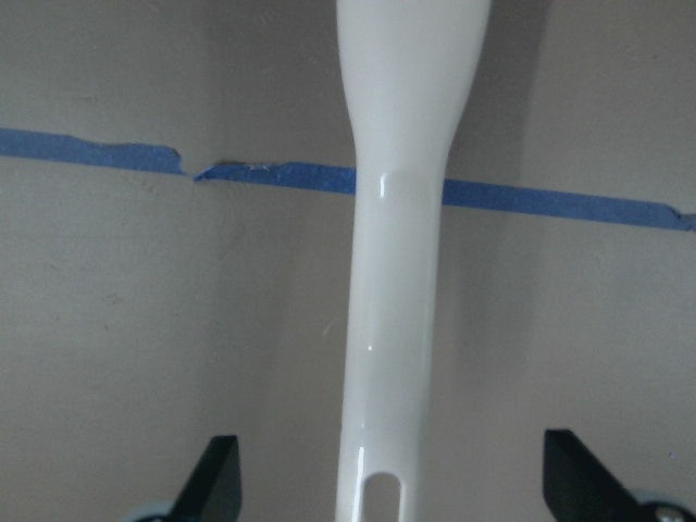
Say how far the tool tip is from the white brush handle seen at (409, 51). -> 4.5 inches from the fingertips.
